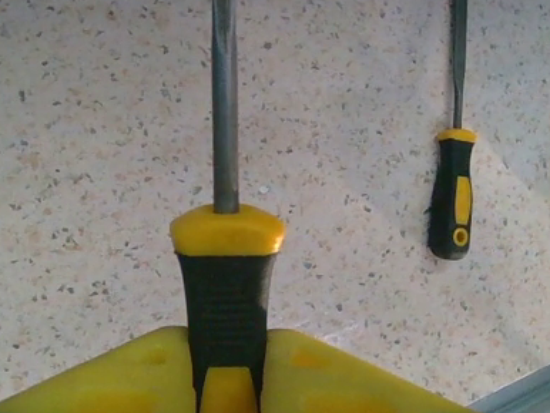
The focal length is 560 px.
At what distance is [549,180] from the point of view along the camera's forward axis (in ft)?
1.001

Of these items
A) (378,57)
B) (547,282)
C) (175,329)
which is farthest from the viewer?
(547,282)

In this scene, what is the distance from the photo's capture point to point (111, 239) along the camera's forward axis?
21.2 cm

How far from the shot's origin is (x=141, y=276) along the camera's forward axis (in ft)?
0.713

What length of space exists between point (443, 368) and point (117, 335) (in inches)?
6.15

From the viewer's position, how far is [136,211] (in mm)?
215

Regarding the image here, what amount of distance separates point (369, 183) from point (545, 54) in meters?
0.130

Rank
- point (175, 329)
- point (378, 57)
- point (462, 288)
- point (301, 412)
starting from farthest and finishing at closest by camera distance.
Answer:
point (462, 288) > point (378, 57) > point (175, 329) > point (301, 412)

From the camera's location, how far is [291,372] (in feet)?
0.252

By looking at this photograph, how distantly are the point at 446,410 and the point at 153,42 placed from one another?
7.29 inches

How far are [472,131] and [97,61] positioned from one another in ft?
0.569

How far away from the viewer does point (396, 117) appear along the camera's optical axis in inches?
10.43

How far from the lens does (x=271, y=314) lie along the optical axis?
0.240 meters

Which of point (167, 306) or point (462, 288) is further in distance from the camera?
point (462, 288)

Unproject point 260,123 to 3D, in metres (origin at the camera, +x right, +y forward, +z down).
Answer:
(-0.007, 0.236, -0.036)

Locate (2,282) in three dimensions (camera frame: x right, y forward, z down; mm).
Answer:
(-99, 196, 28)

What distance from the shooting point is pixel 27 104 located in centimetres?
19.7

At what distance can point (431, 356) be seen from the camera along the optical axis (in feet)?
0.902

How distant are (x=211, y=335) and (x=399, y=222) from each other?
19.3 cm

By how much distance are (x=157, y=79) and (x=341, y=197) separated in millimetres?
97

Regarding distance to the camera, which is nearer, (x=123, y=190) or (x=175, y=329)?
(x=175, y=329)

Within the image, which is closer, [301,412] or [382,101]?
[301,412]

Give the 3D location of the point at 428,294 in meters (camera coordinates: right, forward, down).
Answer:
(0.071, 0.274, 0.041)
